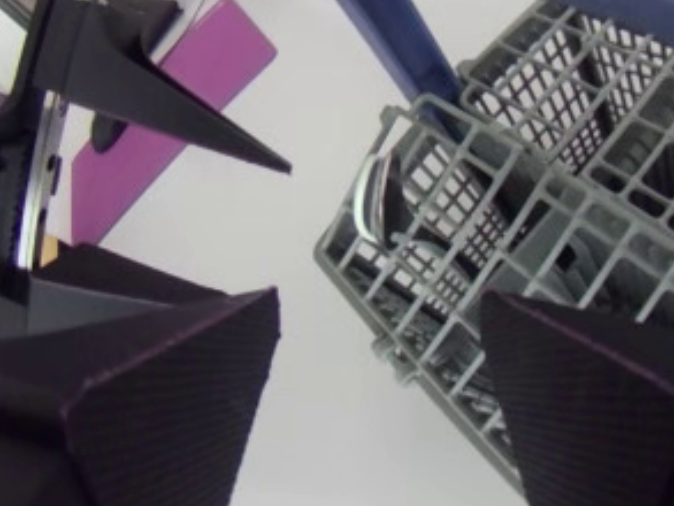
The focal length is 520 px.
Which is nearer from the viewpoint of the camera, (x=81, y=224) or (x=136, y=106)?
(x=136, y=106)

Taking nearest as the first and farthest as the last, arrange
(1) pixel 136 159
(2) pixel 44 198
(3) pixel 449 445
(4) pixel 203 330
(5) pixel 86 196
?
(4) pixel 203 330 → (2) pixel 44 198 → (3) pixel 449 445 → (1) pixel 136 159 → (5) pixel 86 196

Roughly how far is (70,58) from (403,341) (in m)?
0.131

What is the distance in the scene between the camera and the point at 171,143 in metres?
0.549

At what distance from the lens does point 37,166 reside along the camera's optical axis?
6.22 inches

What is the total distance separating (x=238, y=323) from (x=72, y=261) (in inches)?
4.27

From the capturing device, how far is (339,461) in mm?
286

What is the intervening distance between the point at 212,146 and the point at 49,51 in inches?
2.41

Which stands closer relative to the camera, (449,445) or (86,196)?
(449,445)

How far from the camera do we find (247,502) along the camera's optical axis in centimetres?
30.9

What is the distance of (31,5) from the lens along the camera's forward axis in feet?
10.450

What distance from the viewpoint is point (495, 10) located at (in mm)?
355

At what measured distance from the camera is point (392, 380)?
0.947 feet

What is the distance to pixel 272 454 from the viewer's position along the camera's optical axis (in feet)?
1.030

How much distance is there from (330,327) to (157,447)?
25.8 centimetres

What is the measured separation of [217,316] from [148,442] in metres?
0.031

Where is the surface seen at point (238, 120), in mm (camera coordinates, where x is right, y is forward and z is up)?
(-98, 493, 126)

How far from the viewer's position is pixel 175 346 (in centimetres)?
7.7

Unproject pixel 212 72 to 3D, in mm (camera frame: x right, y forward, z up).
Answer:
(-147, 567, 203)

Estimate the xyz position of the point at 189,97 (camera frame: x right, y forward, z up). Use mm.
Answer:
(-45, 148, 45)

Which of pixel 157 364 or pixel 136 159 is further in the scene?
pixel 136 159

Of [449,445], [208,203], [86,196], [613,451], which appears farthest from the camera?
[86,196]

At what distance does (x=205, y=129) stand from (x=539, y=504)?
13.3 cm
